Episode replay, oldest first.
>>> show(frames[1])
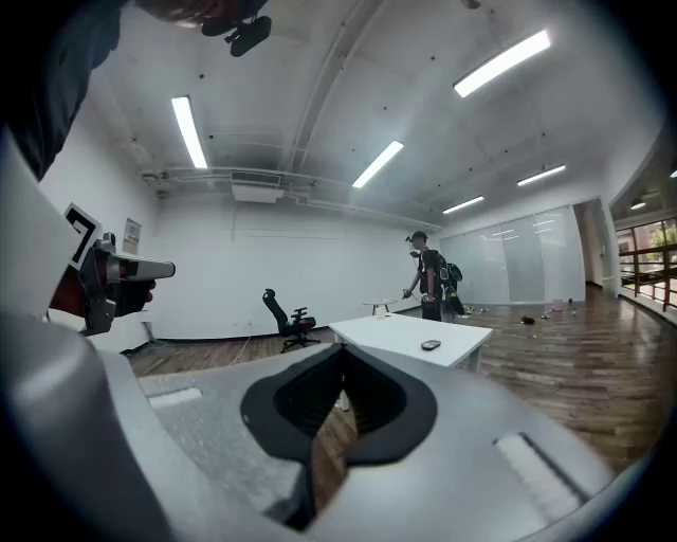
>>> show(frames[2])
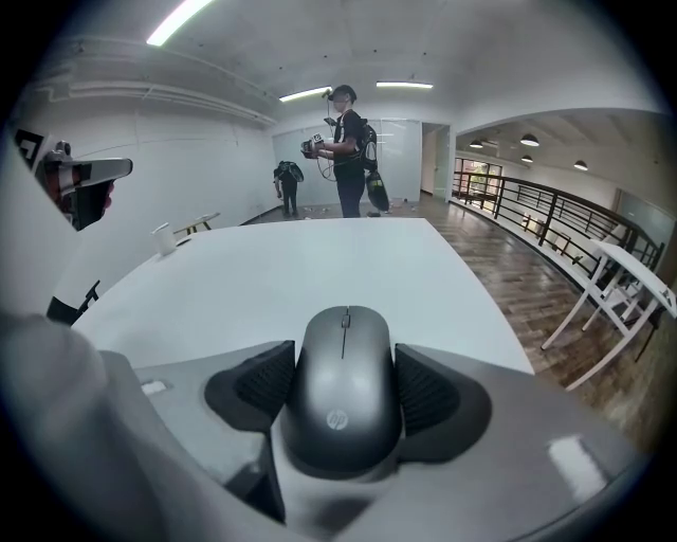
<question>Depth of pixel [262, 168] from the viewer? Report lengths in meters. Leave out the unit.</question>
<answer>3.49</answer>
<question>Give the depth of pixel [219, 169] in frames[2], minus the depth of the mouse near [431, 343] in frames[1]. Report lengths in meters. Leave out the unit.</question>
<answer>1.75</answer>
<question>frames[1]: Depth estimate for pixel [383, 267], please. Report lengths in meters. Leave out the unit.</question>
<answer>3.95</answer>
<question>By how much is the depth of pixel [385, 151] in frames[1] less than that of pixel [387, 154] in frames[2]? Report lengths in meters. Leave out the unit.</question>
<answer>1.77</answer>
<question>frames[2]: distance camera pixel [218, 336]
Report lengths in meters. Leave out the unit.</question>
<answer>0.12</answer>
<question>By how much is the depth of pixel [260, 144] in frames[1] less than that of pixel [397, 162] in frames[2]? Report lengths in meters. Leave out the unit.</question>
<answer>1.63</answer>
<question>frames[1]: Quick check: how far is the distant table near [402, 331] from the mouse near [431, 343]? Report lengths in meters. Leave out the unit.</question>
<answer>0.24</answer>
